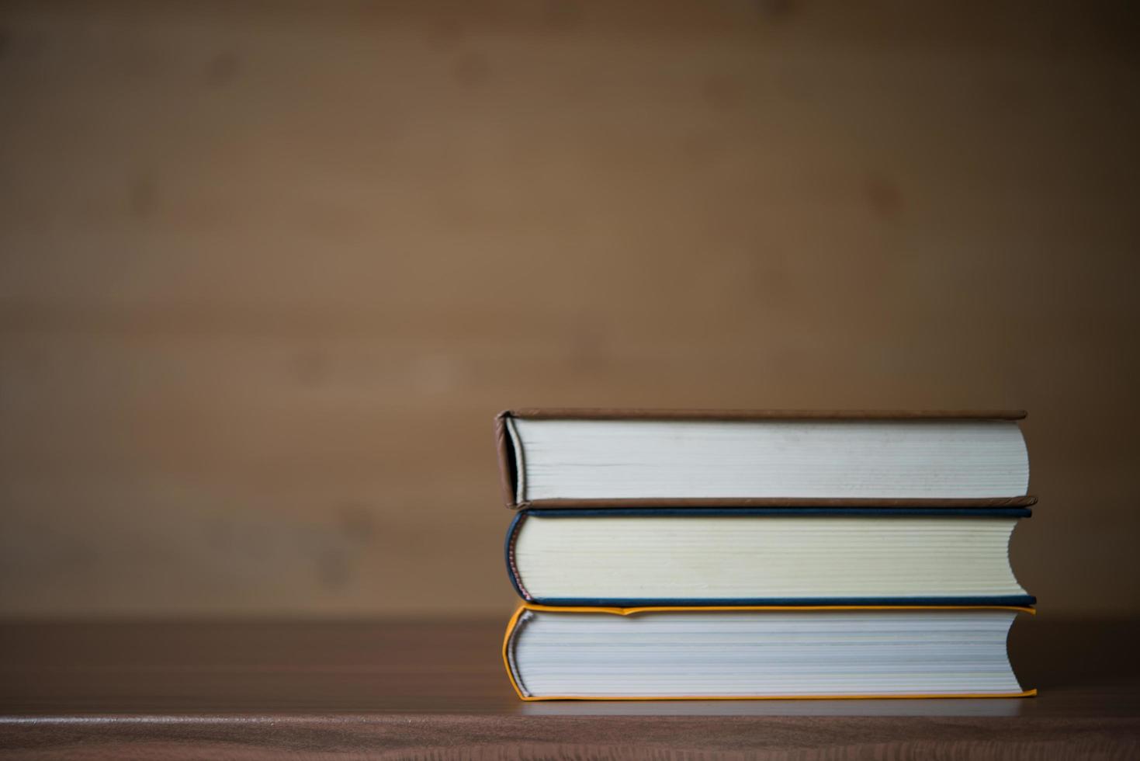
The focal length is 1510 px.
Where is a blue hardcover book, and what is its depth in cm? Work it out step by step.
Position in the image: (766, 557)
Edges: (506, 557), (1008, 557)
Span in the image = 1008 - 506 = 502 px
Real span ≈ 14.7 cm
Distance = focal length × real span / span in the image = 1510 × 14.7 / 502 = 44.2 cm
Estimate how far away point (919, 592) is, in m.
0.443
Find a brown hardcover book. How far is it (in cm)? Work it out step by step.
Position in the image: (764, 457)
Edges: (500, 457), (1023, 457)
Span in the image = 1023 - 500 = 523 px
Real span ≈ 15.3 cm
Distance = focal length × real span / span in the image = 1510 × 15.3 / 523 = 44.2 cm
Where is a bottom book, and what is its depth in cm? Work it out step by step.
Position in the image: (763, 655)
Edges: (503, 651), (1004, 655)
Span in the image = √((1004 - 503)² + (655 - 651)²) = 501 px
Real span ≈ 14.8 cm
Distance = focal length × real span / span in the image = 1510 × 14.8 / 501 = 44.6 cm
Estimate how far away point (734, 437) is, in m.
0.441
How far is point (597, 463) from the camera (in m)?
0.438
